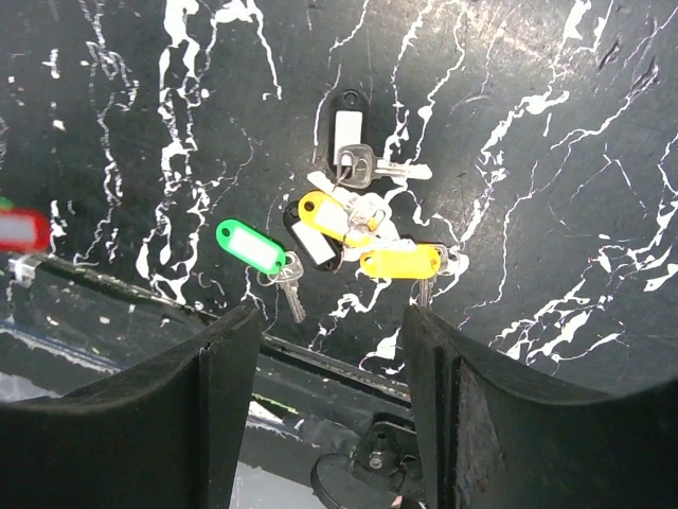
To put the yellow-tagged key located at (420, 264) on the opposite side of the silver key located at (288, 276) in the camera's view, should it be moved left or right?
Left.

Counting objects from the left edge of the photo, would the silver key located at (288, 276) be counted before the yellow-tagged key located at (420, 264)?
Yes.

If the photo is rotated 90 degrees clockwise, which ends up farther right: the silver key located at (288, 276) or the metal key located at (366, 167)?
The metal key.

